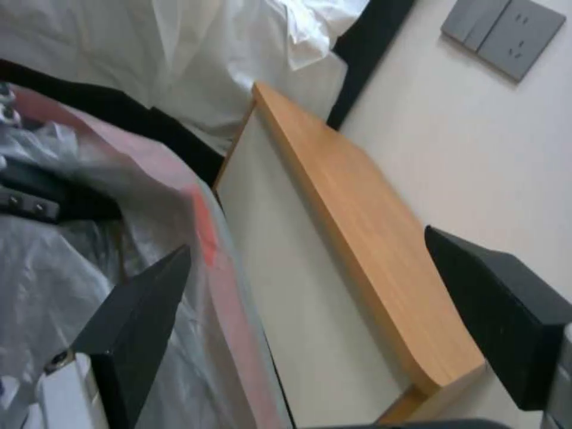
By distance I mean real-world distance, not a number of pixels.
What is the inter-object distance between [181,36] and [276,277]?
0.825ft

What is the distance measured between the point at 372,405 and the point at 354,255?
0.107 m

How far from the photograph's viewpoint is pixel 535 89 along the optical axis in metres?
0.474

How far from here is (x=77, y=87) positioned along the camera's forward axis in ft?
1.297

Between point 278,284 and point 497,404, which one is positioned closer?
point 278,284

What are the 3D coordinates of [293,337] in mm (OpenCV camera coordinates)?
(8, 111, 355)

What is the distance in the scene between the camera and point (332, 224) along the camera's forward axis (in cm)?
30.8

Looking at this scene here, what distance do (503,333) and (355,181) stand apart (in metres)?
0.388

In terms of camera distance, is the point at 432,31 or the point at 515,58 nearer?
the point at 515,58

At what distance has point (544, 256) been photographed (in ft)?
1.460

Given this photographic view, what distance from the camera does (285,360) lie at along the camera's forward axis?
1.180ft

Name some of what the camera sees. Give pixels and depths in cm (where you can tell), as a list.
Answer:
- table [357, 226]: 33.8 cm
- bag [71, 250]

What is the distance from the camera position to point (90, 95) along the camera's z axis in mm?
412

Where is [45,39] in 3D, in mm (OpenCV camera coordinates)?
(-284, -157, 339)

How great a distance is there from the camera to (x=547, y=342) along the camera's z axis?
2.71 inches

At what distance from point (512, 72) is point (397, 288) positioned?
1.371ft

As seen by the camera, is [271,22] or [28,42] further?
[271,22]

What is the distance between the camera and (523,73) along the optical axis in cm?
48.6
